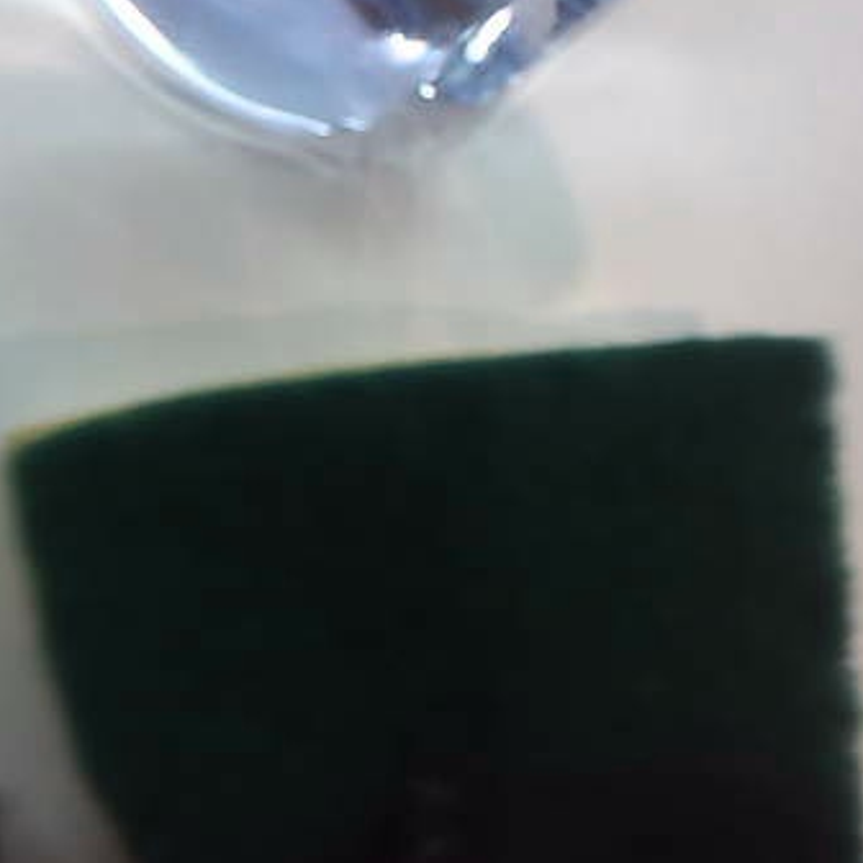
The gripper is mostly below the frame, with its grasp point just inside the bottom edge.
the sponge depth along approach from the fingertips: 20mm.
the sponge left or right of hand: Right.
